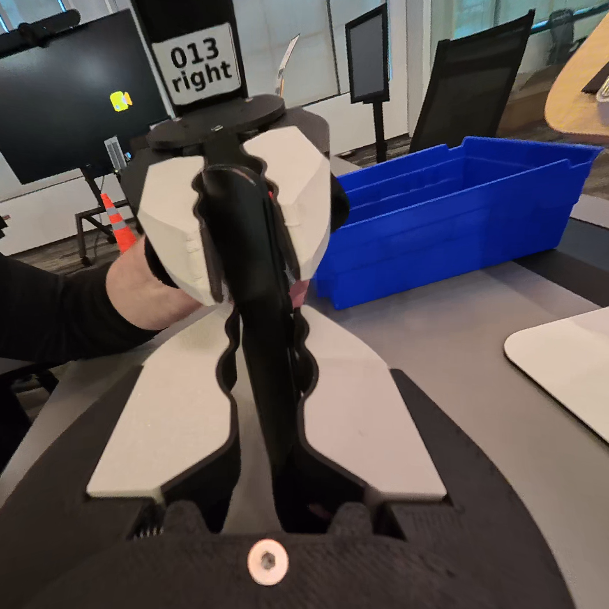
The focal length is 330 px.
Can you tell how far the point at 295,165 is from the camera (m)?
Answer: About 0.125 metres from the camera.
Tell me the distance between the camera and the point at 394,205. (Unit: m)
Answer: 0.553 metres.
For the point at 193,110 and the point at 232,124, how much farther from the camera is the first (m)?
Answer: Roughly 0.033 metres.
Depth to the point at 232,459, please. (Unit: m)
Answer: The camera is 0.070 metres from the point at 232,459.
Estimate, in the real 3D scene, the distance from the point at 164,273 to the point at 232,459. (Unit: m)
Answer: About 0.109 metres apart.
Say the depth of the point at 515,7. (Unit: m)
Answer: Around 4.576 metres.
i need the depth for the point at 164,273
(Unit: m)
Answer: About 0.153 metres.
